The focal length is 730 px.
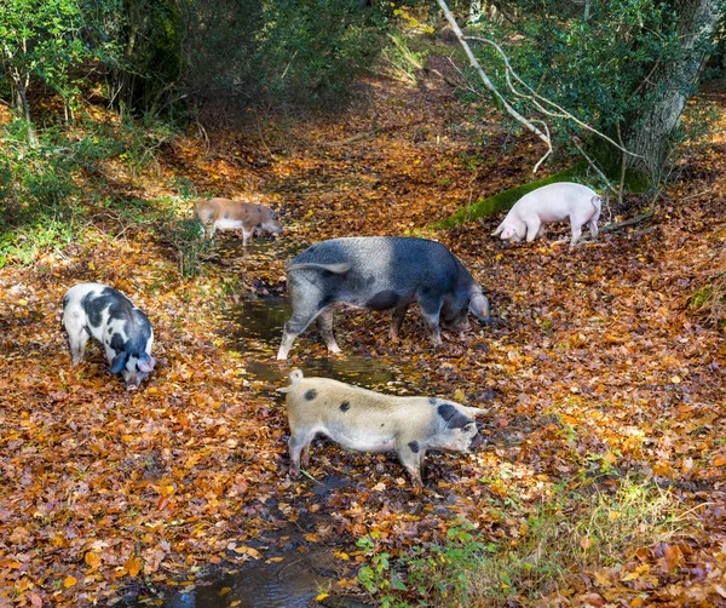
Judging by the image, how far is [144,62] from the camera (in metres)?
17.9

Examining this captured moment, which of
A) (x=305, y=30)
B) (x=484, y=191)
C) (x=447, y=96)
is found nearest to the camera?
(x=484, y=191)

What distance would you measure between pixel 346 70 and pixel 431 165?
6900mm

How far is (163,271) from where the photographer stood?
12562mm

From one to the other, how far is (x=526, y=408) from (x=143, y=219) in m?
8.85

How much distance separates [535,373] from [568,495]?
267 centimetres

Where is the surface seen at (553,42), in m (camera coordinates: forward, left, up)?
(12.38, -3.25, 4.44)

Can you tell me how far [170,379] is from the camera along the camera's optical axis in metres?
9.09

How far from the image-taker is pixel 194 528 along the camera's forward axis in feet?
20.7

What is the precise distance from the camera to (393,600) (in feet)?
17.8

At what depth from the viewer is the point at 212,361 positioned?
9742 mm

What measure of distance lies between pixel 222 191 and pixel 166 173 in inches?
54.8

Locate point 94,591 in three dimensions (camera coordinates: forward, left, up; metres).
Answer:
(5.51, 2.03, -2.18)

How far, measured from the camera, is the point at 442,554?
5.62 m

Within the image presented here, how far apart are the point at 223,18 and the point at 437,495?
16177 mm

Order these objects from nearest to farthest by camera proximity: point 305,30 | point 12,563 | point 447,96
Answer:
point 12,563 < point 305,30 < point 447,96

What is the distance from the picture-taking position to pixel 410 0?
2627 cm

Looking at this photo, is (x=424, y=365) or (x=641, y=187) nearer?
(x=424, y=365)

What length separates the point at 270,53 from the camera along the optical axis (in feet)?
66.8

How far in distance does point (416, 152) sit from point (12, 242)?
12.5 meters

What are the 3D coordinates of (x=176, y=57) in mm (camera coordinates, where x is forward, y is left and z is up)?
(18516, 4767, 6278)

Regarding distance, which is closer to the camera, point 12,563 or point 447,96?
point 12,563

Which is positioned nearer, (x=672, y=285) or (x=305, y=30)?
(x=672, y=285)
